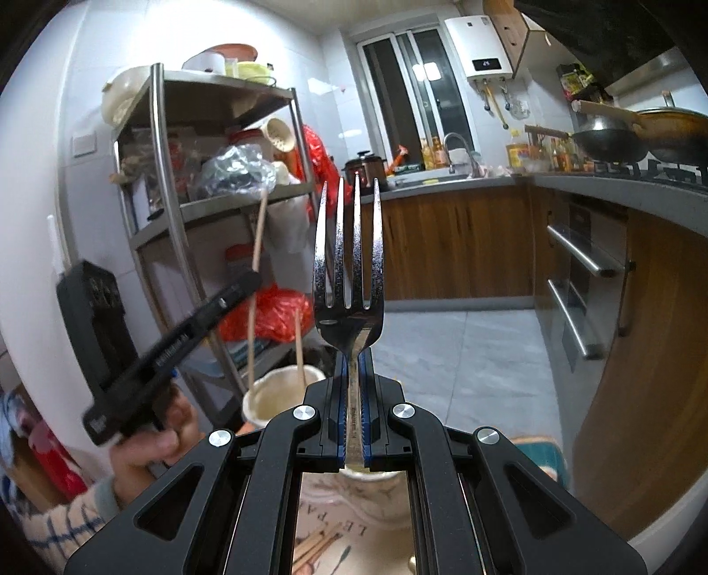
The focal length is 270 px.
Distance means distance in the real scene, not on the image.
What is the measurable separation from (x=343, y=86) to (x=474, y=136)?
106.8 cm

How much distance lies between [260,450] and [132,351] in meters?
0.174

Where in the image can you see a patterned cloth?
[350,538]

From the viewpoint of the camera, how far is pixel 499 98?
1355 millimetres

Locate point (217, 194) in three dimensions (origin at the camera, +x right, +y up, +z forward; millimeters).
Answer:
(-341, 243, 585)

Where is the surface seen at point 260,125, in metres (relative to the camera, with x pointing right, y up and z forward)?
(-0.456, 0.812, 1.092)

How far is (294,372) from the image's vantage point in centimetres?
25.9

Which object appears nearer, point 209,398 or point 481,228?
point 209,398

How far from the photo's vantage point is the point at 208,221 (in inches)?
35.55

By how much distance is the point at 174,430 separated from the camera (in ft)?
0.481

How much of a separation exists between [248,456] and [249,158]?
74.3 cm

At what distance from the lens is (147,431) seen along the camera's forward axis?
0.431 feet

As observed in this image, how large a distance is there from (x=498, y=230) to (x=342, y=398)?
4.967 ft

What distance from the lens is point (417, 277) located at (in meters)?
1.641

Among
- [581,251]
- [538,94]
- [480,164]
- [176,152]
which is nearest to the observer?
[581,251]

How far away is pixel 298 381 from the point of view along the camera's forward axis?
256mm

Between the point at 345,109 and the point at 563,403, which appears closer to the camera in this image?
the point at 563,403

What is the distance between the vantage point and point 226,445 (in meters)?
0.062
